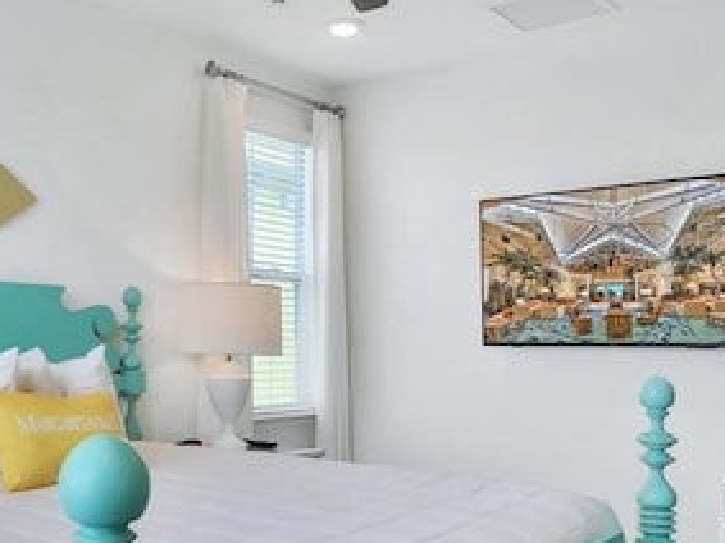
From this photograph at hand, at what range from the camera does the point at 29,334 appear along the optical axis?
10.6 feet

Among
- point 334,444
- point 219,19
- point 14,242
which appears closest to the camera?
point 14,242

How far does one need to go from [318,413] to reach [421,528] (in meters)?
2.81

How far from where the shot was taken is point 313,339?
4.83 m

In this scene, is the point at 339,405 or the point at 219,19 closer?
the point at 219,19

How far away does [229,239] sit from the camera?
4.23 meters

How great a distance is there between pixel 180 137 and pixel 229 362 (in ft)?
3.56

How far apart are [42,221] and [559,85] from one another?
254 centimetres

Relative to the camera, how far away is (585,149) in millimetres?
4457

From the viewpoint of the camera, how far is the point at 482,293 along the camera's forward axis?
4.64 m

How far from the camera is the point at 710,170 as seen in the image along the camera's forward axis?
13.7 ft

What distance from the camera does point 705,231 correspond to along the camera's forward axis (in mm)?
4106

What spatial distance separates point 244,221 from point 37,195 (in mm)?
1170

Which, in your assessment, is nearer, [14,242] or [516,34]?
[14,242]

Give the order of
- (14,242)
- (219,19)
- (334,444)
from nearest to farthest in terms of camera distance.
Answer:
(14,242), (219,19), (334,444)

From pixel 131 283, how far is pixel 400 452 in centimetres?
183

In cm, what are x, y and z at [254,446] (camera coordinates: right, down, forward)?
(-50, 81, 405)

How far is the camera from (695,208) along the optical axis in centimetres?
414

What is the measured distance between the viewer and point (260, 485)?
2.50 metres

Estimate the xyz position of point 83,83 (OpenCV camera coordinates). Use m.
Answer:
(-1.18, -0.80, 3.66)

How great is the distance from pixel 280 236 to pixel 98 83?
1.40m

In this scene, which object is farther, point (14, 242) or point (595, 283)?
point (595, 283)

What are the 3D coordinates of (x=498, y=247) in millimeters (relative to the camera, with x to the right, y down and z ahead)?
(633, -108, 4597)
